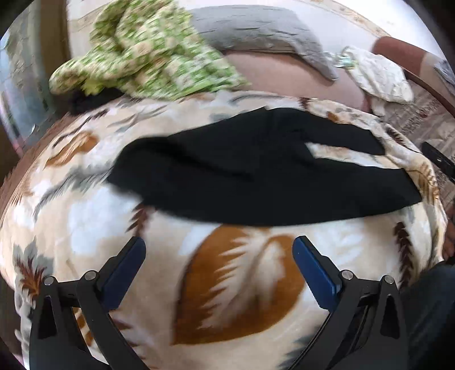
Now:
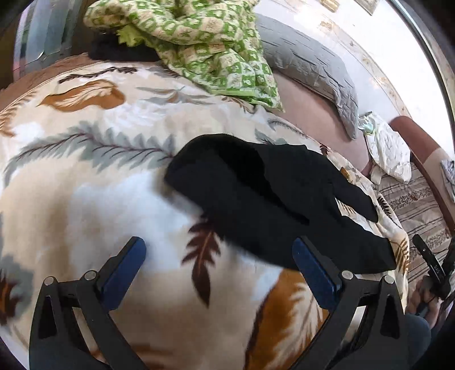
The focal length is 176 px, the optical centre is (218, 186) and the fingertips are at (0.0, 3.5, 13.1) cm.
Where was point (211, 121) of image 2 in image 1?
[149, 130]
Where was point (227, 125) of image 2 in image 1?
[169, 125]
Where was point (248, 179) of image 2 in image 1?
[186, 160]
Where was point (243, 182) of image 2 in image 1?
[183, 163]
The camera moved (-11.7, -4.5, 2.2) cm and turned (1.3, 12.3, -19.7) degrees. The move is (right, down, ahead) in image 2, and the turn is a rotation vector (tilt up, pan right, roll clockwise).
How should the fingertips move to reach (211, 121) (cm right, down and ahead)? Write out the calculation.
Match in image 1: (149, 130)
Lens distortion: too large to triangulate
Depth by eye ≈ 21.0 cm
Right of the camera ≈ -1.0 cm
Down from the camera ≈ -8.1 cm
From the fingertips = (right, down, depth) - fingertips = (-1.0, -8.1, 21.0) - (0.0, 3.5, 13.1) = (-1.0, -11.6, 7.9) cm
Between the fingers? no
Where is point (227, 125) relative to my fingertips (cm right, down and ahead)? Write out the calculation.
Match in image 1: (169, 125)
Lens distortion: small
Corrected for the turn = (169, 125) rotated by (-1.3, -12.3, 19.7) degrees = (152, 105)
Disparity in x = 152 - 227 = -75 px
Pixels from centre = 152 - 218 = -66 px
Depth = (focal length · move right - pixels from centre · move ahead) / disparity = (176 · (-11.7) - (-66) · 2.2) / (-75) = (-2059.2 - (-145.2)) / (-75) = -1914 / (-75) = 25.5 cm
Right of the camera ≈ 1.3 cm
Down from the camera ≈ -9.2 cm
From the fingertips = (right, down, depth) - fingertips = (1.3, -9.2, 25.5) - (0.0, 3.5, 13.1) = (1.3, -12.7, 12.4) cm
Between the fingers? no
